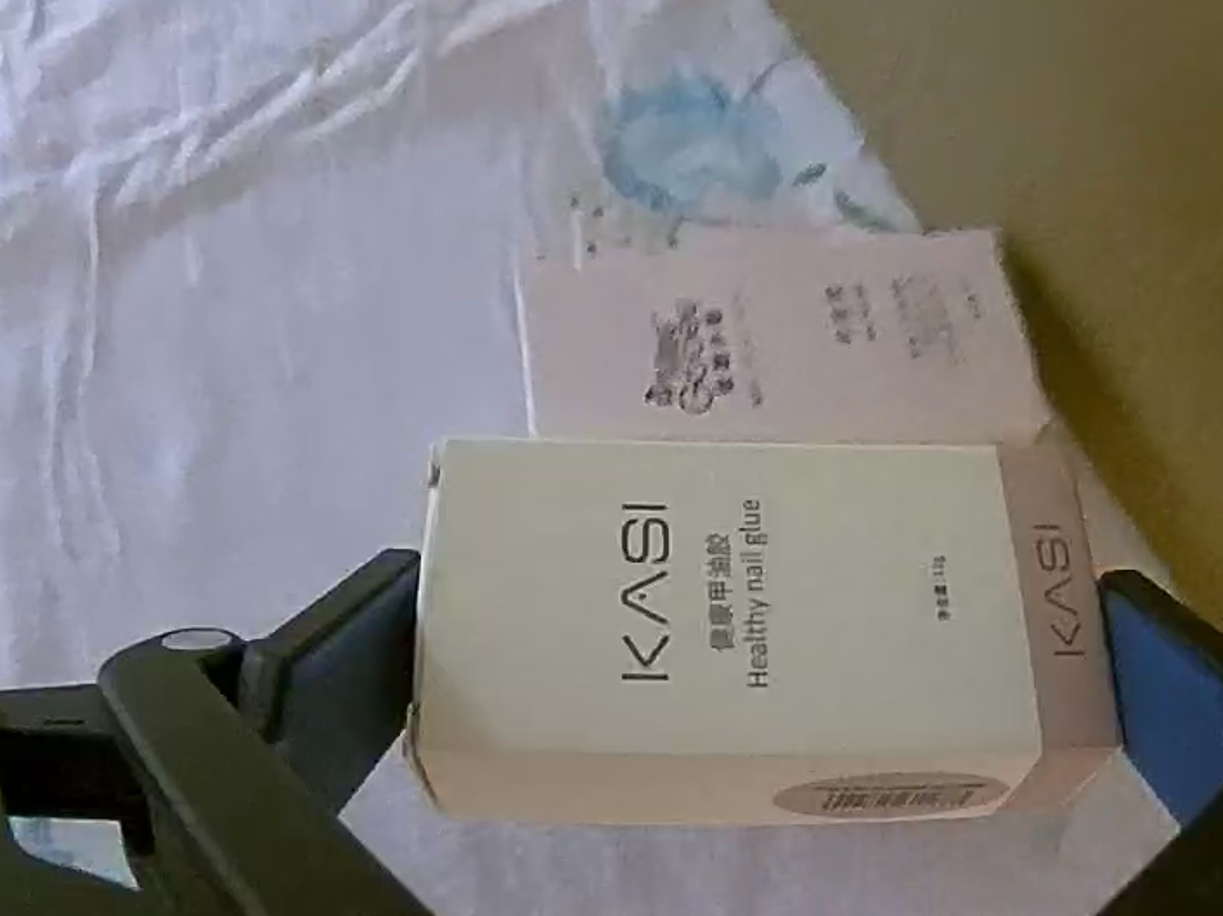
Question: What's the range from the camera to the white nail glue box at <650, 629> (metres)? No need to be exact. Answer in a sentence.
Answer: The camera is separated from the white nail glue box at <650, 629> by 0.12 metres.

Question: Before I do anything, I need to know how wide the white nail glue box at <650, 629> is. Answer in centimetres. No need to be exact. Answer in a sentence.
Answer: For the white nail glue box at <650, 629>, the width is 4 centimetres.

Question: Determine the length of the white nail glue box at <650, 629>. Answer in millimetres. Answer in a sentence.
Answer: The longest side of the white nail glue box at <650, 629> is approximately 67 millimetres.

